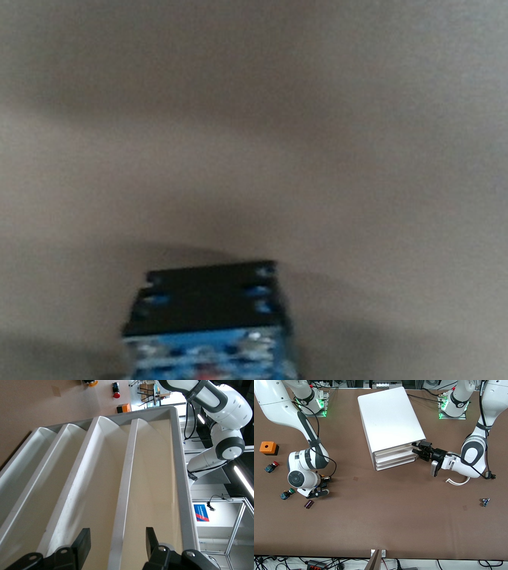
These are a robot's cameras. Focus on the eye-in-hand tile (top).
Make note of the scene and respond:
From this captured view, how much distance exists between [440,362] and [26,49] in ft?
0.41

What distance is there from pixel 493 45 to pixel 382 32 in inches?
0.90

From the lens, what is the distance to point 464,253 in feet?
0.46

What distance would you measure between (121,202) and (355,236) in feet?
0.18

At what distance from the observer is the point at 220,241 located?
139 mm

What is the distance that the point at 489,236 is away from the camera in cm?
13.7

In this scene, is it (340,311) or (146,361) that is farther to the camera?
(340,311)

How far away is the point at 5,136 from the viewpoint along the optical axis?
0.428 ft

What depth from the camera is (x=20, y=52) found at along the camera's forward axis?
12.4 cm

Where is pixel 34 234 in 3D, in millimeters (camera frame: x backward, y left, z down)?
(-139, 53, 11)

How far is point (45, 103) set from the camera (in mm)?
127

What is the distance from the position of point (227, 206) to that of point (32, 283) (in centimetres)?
5.4

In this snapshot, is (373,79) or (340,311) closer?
(373,79)

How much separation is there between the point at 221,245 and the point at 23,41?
0.06m

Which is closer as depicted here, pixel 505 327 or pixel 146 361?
pixel 146 361

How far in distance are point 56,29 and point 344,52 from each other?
60mm

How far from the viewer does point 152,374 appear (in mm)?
119

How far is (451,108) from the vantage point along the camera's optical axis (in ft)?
0.41

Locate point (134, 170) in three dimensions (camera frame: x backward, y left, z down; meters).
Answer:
(-0.133, 0.027, -0.004)

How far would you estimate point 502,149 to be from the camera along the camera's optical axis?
0.13 metres

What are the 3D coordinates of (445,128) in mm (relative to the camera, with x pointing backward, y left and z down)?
(-128, -41, -13)
